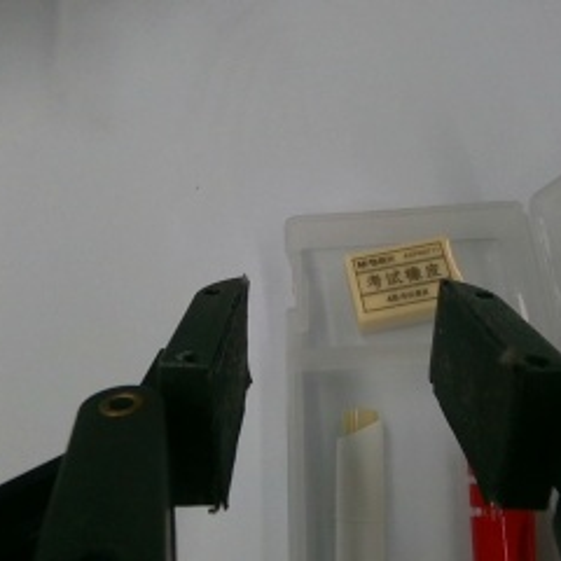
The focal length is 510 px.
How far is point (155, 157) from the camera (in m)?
0.194
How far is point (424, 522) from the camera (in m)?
0.136
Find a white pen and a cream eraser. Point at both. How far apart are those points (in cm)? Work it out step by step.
White pen: pixel (358, 445), depth ≈ 14.3 cm
Cream eraser: pixel (396, 274), depth ≈ 15.0 cm
Offset across the image ≈ 5.0 cm
Depth offset = 15.0 - 14.3 = 0.7 cm
Total distance = sqrt(offset across the image^2 + depth offset^2) = sqrt(5.0^2 + 0.7^2) = 5.0 cm
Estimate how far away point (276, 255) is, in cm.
17.3
